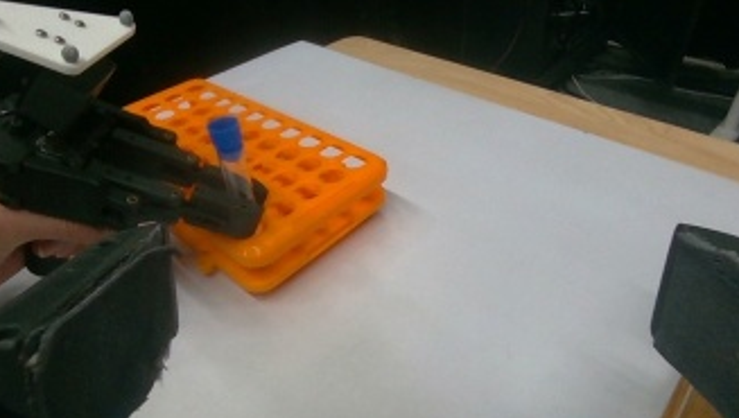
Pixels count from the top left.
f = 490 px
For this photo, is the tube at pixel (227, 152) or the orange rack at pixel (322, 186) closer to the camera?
The tube
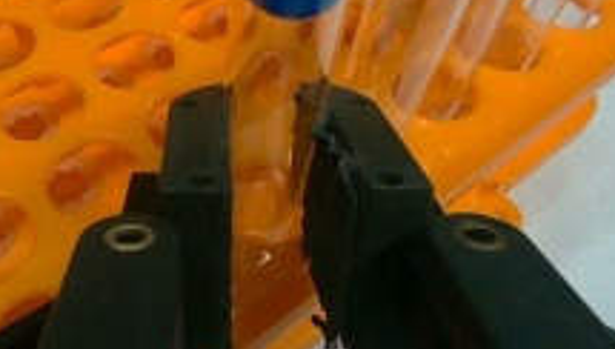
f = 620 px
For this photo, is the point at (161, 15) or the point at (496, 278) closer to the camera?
The point at (496, 278)
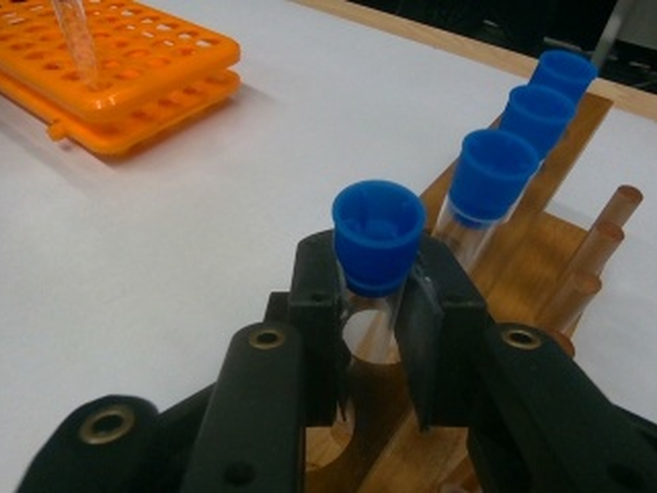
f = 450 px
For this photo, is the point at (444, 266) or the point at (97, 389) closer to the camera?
The point at (444, 266)
